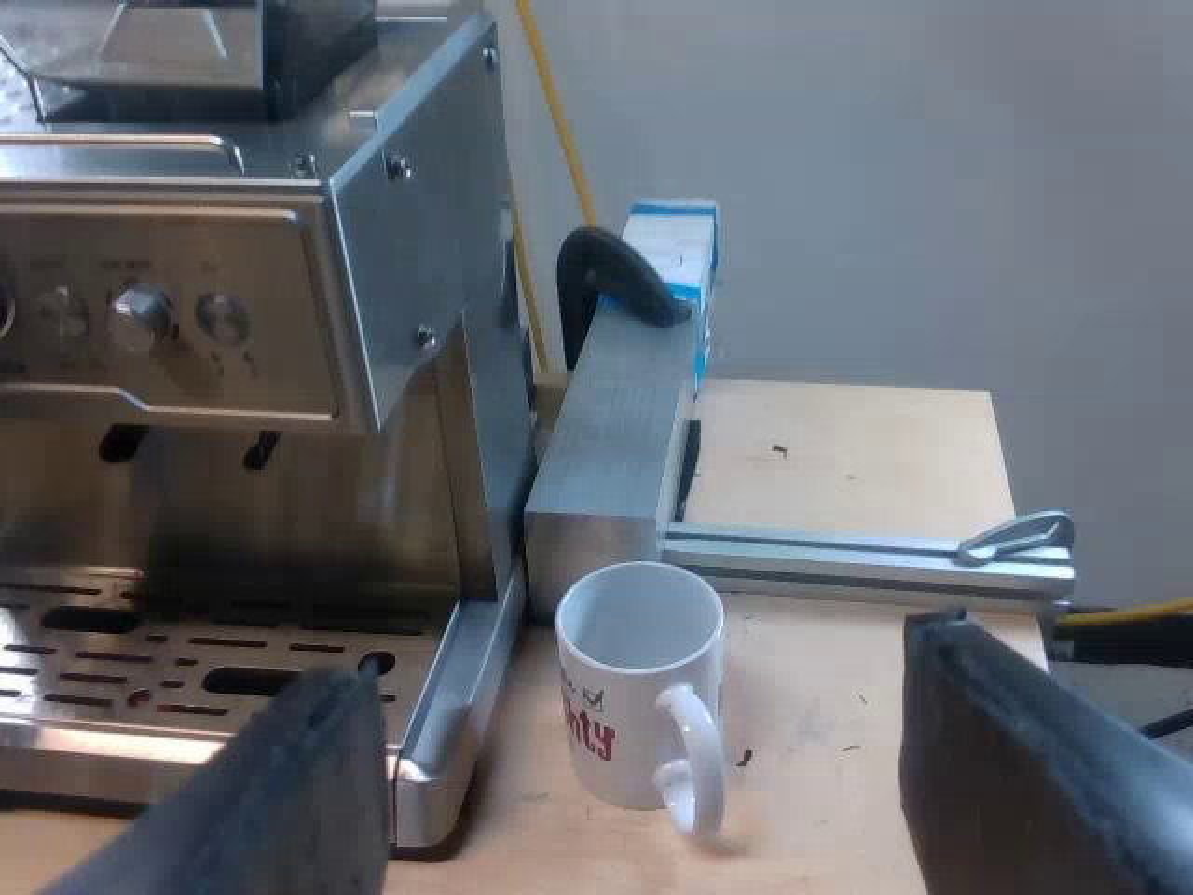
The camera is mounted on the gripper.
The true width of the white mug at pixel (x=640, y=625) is 7.4 cm.
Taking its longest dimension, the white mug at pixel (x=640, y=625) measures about 12.0 cm.
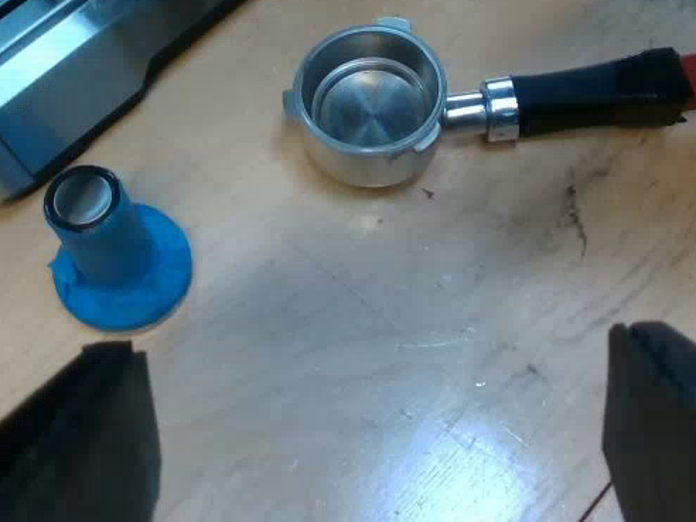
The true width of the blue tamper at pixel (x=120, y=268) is 4.7 cm.
